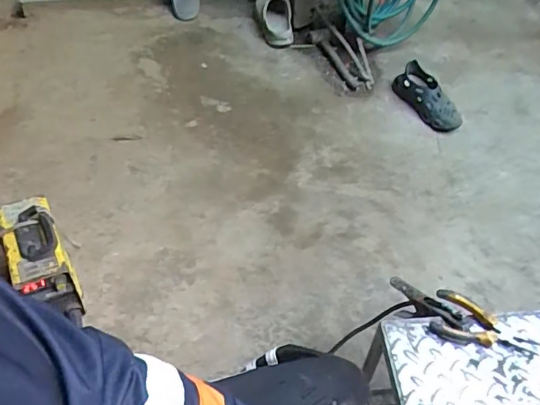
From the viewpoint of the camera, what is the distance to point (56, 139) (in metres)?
1.38

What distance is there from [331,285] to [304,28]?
1091 millimetres

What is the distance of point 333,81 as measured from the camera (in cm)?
163.3

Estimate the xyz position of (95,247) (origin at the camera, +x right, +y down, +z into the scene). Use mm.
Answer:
(-418, 108, 1162)

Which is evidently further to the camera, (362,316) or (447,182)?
(447,182)

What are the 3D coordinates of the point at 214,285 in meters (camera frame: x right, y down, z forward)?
(-0.126, 0.190, 1.109)

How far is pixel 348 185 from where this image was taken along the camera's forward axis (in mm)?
1343

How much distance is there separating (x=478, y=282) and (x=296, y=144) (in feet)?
2.02

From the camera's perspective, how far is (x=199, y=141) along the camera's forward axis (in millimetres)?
1373

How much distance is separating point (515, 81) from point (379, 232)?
0.89 metres

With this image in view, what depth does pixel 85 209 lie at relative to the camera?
1247 millimetres

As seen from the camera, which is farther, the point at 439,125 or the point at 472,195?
the point at 439,125

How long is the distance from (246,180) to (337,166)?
0.27m

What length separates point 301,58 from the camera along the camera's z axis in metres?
1.68

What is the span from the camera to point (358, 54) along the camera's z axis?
5.739 feet

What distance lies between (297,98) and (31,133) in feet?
2.67

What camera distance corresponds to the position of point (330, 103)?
156.0 cm

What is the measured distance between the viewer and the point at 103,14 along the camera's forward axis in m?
1.69

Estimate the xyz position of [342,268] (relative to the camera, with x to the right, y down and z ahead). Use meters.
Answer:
(0.172, 0.156, 1.158)

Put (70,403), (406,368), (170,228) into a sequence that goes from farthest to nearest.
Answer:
(170,228), (406,368), (70,403)

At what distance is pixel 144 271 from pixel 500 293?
2.715 feet

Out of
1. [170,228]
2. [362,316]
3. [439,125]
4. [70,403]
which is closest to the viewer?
[70,403]

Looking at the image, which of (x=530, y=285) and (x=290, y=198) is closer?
(x=530, y=285)
